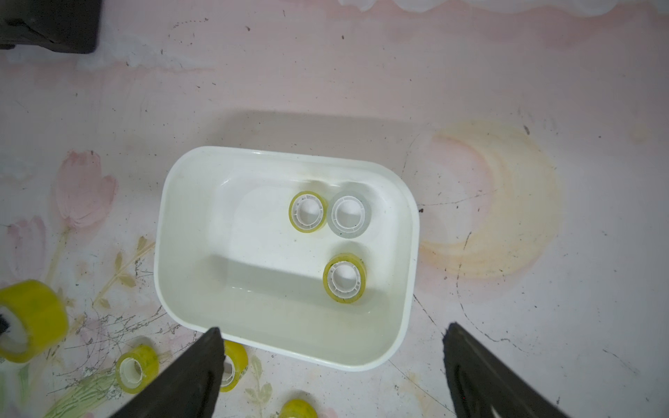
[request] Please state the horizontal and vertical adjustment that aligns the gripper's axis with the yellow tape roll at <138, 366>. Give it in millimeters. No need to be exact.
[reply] Left by 247 mm; down by 217 mm
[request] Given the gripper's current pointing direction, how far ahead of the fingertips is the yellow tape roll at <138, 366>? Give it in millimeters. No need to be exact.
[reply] 116 mm
